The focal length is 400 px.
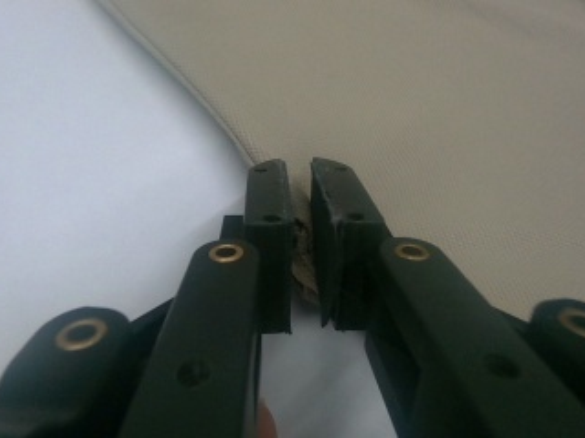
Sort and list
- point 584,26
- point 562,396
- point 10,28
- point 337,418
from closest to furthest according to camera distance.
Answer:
point 562,396 < point 337,418 < point 10,28 < point 584,26

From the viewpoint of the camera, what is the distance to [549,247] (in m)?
0.12

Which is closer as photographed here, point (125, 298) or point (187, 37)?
point (125, 298)

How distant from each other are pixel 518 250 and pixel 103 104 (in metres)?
0.14

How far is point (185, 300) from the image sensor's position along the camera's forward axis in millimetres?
62

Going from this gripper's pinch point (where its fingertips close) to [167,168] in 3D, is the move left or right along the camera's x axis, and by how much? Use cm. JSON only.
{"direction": "left", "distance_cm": 4.1}

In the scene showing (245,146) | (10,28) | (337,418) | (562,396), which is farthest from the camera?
(10,28)

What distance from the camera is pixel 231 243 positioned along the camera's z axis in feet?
0.25

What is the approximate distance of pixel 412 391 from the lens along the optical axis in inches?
2.58

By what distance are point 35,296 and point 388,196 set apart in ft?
0.34

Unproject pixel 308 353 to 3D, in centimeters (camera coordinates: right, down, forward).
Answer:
(0.4, 3.5, 10.4)

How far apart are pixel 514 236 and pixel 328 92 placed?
0.257ft

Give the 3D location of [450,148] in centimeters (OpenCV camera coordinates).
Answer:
(5.4, -2.4, 13.7)

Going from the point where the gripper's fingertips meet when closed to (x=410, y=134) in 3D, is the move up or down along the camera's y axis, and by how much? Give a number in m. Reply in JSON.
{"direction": "up", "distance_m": 0.025}

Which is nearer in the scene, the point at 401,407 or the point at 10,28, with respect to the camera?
the point at 401,407

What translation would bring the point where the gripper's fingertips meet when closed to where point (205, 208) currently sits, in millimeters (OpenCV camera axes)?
(-27, 1, 14)

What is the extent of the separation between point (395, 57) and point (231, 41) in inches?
2.64

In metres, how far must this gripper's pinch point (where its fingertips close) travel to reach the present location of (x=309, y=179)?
0.01

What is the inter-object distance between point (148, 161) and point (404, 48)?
0.11 meters

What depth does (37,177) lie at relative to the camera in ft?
0.40

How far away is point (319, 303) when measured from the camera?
4.01 inches

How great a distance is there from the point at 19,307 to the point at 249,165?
74mm

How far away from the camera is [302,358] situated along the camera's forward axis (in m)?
0.10

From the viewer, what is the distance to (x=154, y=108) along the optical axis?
5.51 inches

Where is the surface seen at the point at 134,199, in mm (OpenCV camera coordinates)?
(-49, -6, 121)

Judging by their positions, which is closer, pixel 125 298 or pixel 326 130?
pixel 125 298

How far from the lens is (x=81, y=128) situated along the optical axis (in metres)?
0.13
